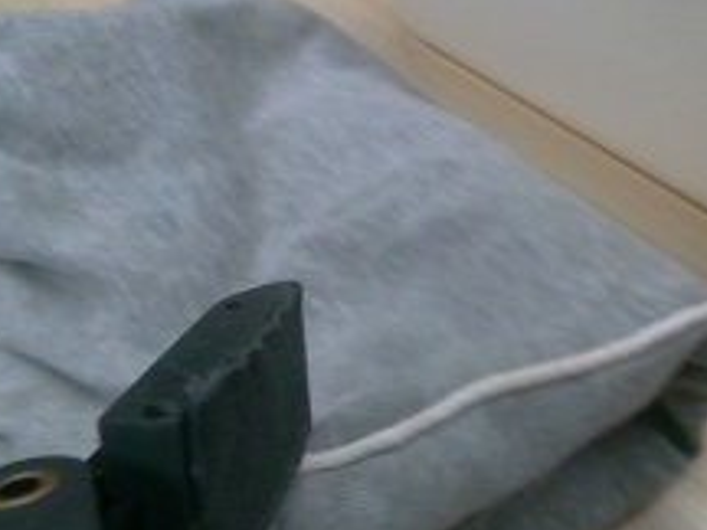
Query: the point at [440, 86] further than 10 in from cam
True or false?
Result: False
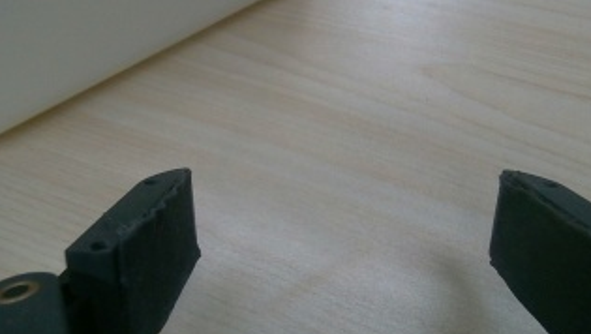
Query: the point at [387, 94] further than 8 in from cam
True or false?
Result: False
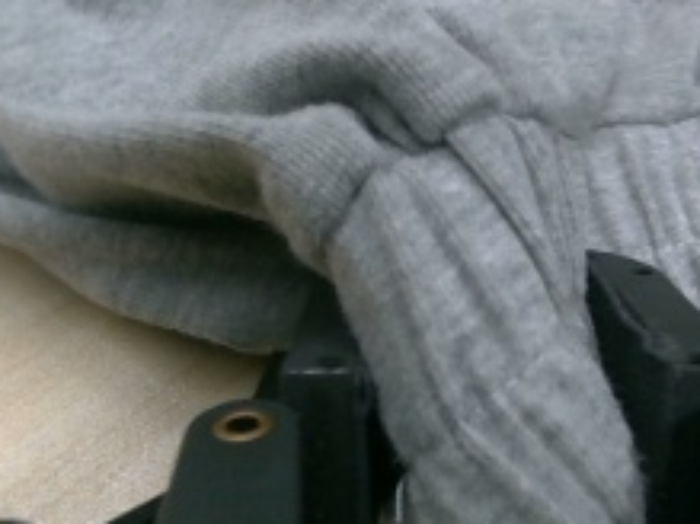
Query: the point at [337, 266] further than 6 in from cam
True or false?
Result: False
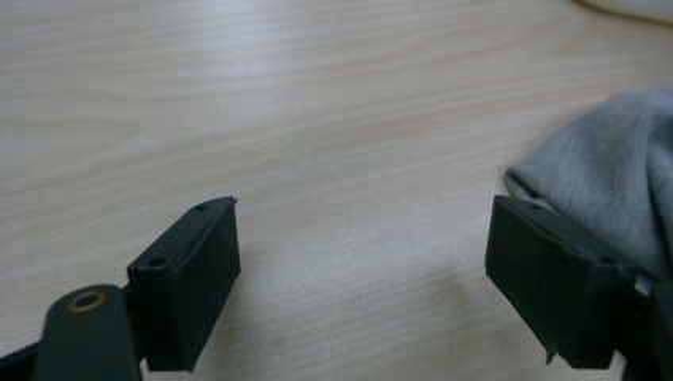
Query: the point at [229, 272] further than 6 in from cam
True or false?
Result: False
